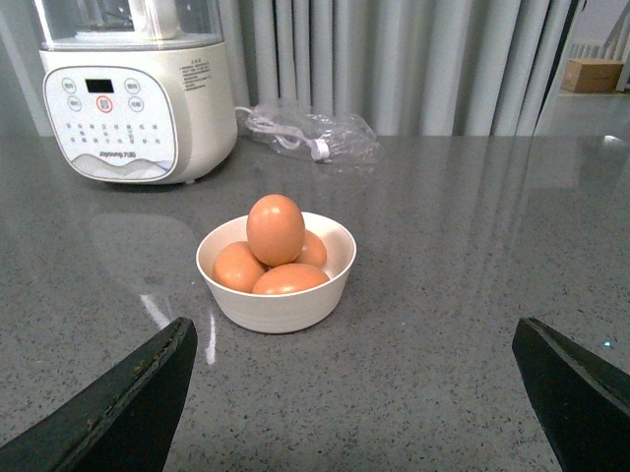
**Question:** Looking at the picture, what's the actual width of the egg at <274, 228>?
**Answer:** 1.6 in

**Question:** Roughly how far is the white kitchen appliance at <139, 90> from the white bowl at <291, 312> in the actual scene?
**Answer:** 12.5 in

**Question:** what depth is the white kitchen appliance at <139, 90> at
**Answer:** 16.5 in

